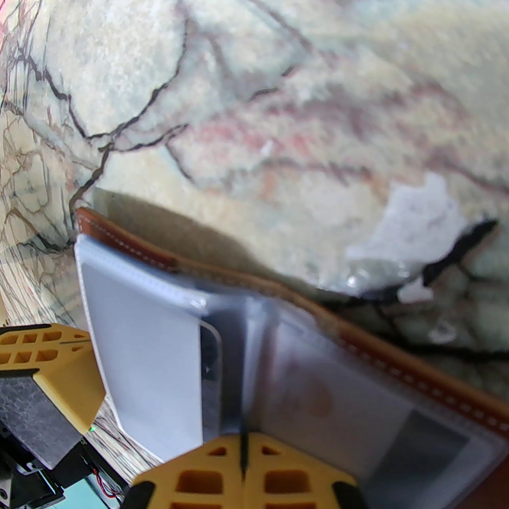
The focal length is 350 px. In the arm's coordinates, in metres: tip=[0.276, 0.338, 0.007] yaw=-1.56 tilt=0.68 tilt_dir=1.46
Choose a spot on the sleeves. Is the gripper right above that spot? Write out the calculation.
Sleeves: pixel (155, 342)
Spot straight below the gripper: (254, 419)
Gap right in the picture ≈ -0.026 m
Gap up in the picture ≈ 0.022 m
Picture right, in the arm's axes = (cos(yaw), sin(yaw)) = (cos(-1.56), sin(-1.56)) = (0.011, -1.000)
Picture up, in the arm's axes = (-sin(yaw), cos(yaw)) = (1.000, 0.011)
Move = gap right · picture right + gap up · picture up = -0.026 · (0.011, -1.000) + 0.022 · (1.000, 0.011) = (0.022, 0.026) m
Target = tip + move = (0.276, 0.338) + (0.022, 0.026) = (0.298, 0.364) m
Distance to move = √(0.022² + 0.026²) = 0.034 m
Lined up (within 0.02 m)? 0.034 ≥ 0.02, so no
